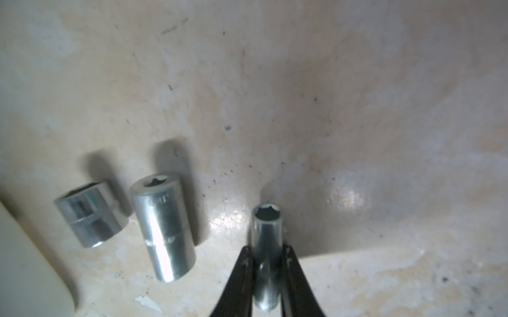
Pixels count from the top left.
* **L/R of the short socket near (x=92, y=214) w.r.t. gripper:** left
* **gripper-frame in-plane TCP move to the taller socket near (x=162, y=227):** left by 1.7 inches / up by 1.1 inches
